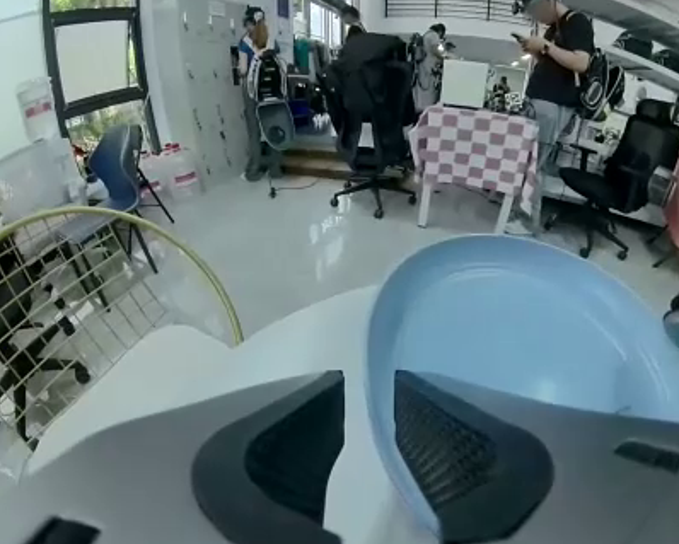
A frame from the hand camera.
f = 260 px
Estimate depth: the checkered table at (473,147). Roughly 3.8 ft.
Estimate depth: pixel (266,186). Roughly 7.3 ft.
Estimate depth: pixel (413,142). Roughly 4.2 ft.
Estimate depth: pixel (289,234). Roughly 5.3 ft.
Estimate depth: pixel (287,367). Roughly 0.6 ft.
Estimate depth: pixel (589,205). Roughly 4.3 ft.
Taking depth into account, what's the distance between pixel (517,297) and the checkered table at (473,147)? Roughly 4.4 ft.
